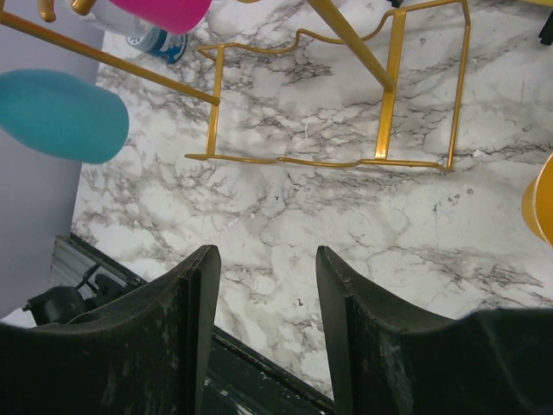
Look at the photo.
**Question:** Please tell me the depth of the surface at (x=64, y=283) as seen from the camera. Give it in cm.
**Answer:** 76.2 cm

**Question:** Please tell me the depth of the surface at (x=244, y=86) as seen from the camera. Give it in cm.
**Answer:** 48.7 cm

**Question:** Please tell me the depth of the surface at (x=411, y=31) as seen from the camera. Give it in cm.
**Answer:** 36.3 cm

